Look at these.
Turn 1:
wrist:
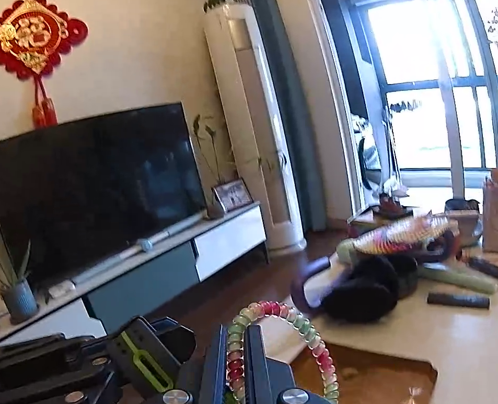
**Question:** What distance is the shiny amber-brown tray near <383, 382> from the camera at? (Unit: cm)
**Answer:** 41.9 cm

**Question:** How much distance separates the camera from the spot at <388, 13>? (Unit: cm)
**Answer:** 297.6 cm

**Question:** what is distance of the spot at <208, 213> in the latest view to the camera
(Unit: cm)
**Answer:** 180.0 cm

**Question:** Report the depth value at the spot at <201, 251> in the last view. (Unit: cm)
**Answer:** 159.3 cm

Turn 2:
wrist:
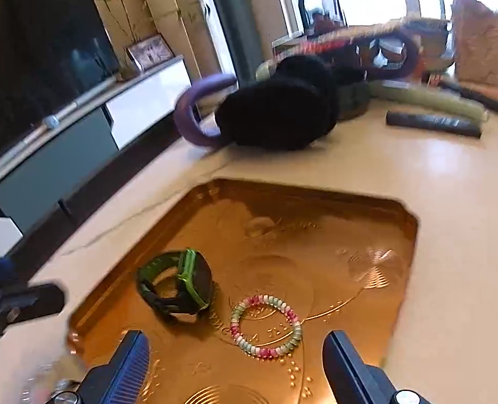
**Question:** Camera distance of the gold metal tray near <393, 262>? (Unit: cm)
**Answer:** 24.3 cm

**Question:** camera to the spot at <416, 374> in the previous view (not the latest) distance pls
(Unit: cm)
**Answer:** 40.8 cm

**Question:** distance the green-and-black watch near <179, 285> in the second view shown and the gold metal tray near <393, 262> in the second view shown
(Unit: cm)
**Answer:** 17.3 cm

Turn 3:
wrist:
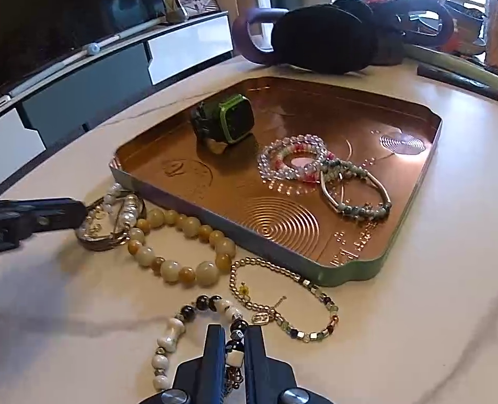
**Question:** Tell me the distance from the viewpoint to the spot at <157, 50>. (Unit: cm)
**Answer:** 130.2 cm

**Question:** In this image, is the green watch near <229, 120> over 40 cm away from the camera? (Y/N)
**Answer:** N

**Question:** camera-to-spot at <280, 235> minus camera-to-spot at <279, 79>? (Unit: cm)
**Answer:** -20.1 cm

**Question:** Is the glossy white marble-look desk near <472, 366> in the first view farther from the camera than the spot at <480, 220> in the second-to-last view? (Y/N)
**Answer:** Y

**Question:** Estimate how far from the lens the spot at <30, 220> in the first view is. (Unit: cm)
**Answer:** 109.0 cm

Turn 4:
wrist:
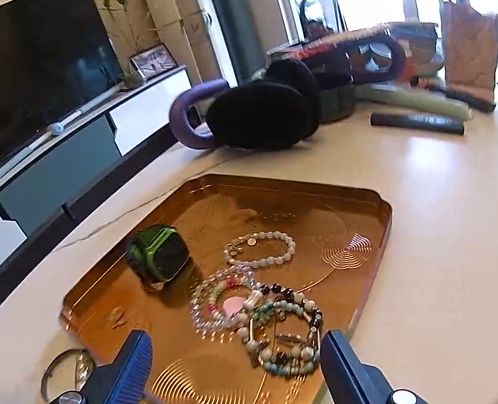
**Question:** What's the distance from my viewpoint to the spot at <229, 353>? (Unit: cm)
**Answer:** 20.9 cm

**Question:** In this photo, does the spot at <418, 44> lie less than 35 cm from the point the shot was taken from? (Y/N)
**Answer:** N

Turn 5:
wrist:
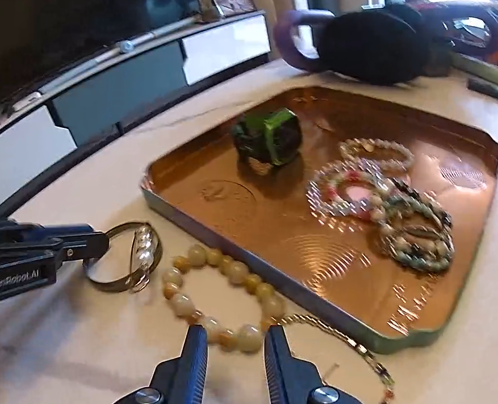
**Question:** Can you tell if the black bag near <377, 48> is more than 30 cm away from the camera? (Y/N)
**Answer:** Y

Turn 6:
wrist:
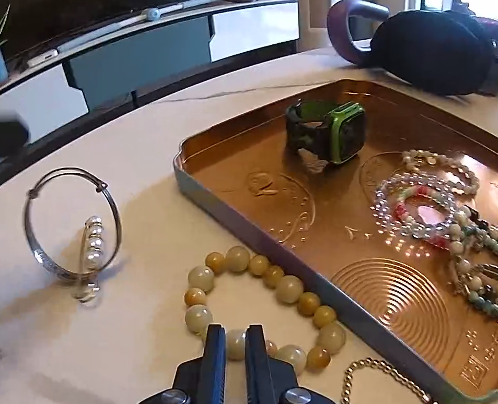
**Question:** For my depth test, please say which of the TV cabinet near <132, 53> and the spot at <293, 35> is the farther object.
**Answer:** the spot at <293, 35>

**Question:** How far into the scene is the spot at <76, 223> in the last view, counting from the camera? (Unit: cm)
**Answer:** 20.2 cm

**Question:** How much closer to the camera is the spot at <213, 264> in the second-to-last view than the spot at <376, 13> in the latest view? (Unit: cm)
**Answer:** 21.2 cm

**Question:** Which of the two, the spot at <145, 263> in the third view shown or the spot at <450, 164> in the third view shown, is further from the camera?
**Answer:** the spot at <450, 164> in the third view shown

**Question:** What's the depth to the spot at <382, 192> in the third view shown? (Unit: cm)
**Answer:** 22.2 cm

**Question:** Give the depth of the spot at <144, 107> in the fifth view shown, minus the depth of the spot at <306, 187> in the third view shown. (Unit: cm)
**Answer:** 100.8 cm

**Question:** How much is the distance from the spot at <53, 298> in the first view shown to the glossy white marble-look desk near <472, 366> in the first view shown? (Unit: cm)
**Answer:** 134.6 cm

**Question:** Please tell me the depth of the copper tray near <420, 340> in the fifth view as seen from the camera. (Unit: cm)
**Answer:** 12.8 cm

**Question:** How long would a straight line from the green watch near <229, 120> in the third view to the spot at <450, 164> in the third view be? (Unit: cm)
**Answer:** 20.6 cm

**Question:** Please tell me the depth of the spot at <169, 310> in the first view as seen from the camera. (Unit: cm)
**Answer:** 156.7 cm

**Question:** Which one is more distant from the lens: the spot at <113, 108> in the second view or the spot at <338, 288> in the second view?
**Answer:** the spot at <113, 108> in the second view

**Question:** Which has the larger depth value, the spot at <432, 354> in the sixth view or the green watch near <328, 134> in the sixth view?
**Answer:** the green watch near <328, 134> in the sixth view

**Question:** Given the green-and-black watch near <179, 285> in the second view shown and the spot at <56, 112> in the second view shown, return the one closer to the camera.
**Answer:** the green-and-black watch near <179, 285> in the second view shown

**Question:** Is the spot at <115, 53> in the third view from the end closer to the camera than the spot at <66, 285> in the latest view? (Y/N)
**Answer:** N

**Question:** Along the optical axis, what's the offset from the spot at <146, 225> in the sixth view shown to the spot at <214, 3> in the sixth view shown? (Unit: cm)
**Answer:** 105.9 cm

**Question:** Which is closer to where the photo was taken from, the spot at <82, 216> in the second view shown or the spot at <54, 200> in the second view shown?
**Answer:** the spot at <54, 200> in the second view shown

